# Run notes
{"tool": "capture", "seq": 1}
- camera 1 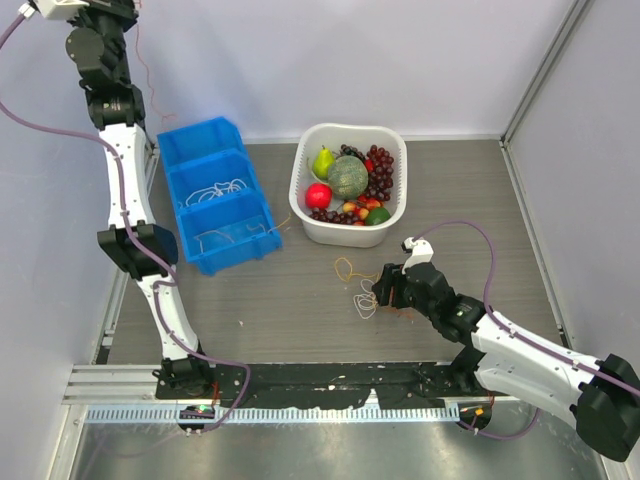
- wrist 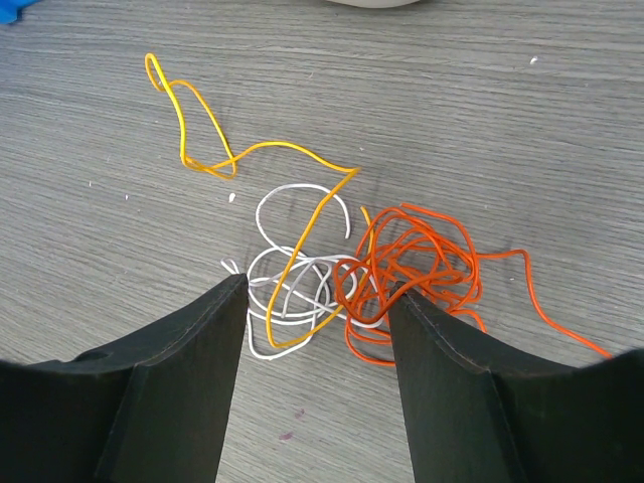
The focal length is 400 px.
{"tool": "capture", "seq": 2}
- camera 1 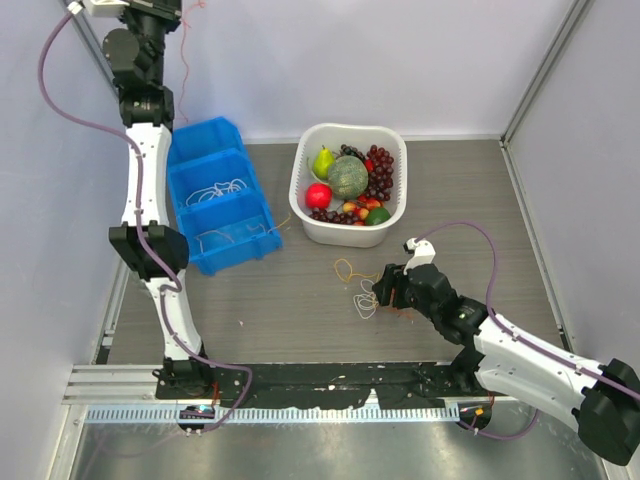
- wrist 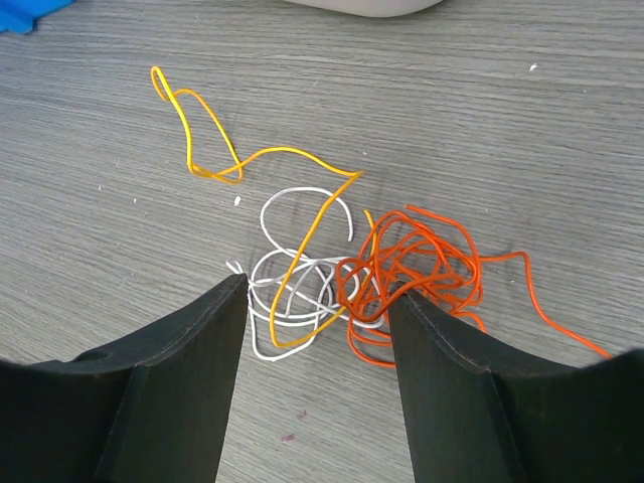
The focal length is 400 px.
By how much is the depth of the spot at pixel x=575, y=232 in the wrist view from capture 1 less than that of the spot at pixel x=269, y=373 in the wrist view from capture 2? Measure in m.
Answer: 0.048 meters
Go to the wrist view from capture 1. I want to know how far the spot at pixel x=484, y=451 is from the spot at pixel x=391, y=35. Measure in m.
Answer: 0.203 meters
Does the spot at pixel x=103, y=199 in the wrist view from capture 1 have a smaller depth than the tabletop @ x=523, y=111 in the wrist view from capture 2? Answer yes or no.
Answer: no
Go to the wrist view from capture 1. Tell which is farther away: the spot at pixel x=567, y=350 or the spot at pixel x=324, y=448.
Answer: the spot at pixel x=324, y=448
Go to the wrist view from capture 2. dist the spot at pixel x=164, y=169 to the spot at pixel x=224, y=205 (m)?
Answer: 0.053 meters
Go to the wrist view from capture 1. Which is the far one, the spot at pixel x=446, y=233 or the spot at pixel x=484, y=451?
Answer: the spot at pixel x=446, y=233
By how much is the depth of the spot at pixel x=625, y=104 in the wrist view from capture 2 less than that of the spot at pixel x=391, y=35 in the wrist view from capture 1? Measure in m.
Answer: 0.032 meters
